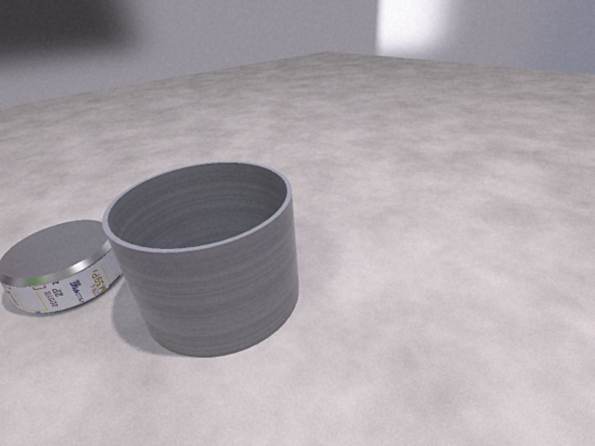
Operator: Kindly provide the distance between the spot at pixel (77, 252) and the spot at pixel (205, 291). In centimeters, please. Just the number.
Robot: 14
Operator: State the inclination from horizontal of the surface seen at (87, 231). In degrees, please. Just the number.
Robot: 0
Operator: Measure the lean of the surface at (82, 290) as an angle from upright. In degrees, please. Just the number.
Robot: 0
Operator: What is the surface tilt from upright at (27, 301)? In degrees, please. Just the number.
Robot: 0
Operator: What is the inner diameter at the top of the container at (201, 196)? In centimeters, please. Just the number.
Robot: 11
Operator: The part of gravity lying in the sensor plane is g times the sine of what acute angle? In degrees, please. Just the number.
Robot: 57
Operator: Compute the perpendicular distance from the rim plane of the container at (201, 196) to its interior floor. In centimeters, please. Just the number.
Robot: 8
